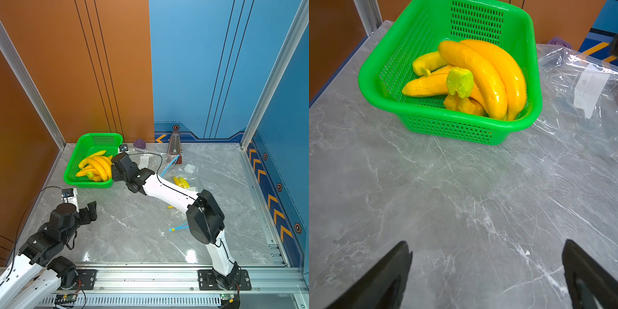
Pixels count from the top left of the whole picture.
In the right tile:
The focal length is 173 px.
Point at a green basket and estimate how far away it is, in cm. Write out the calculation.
Location: (449, 128)
Endpoints: (359, 72), (538, 72)
Apparent span = 538 - 359 = 179 px
Physical span: about 26.6 cm
Depth = focal length * physical span / apparent span = 173 * 26.6 / 179 = 25.7 cm
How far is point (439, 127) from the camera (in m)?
0.27
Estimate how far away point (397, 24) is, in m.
0.30
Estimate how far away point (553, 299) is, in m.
0.22
